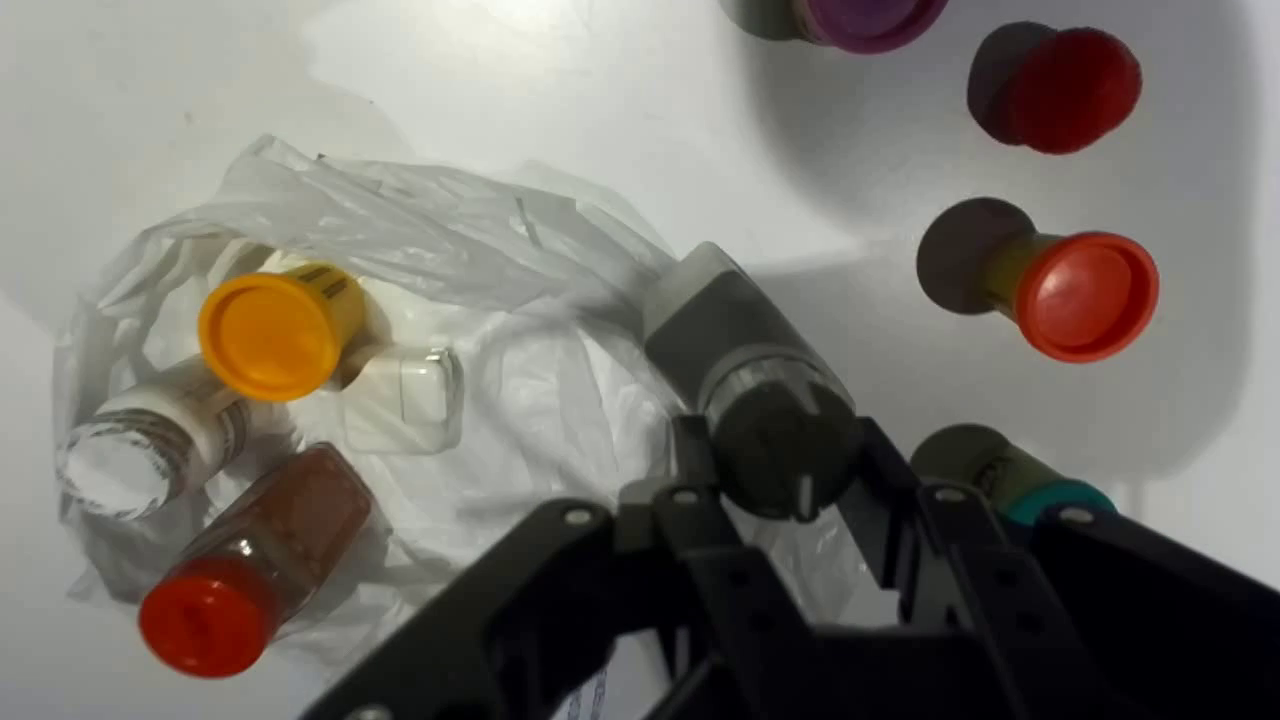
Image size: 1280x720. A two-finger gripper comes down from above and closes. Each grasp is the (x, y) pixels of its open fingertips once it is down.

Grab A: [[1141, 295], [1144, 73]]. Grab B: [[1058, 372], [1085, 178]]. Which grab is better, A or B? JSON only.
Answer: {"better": "B", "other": "slips"}

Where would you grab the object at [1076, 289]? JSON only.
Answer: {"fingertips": [[1004, 359], [1101, 200]]}

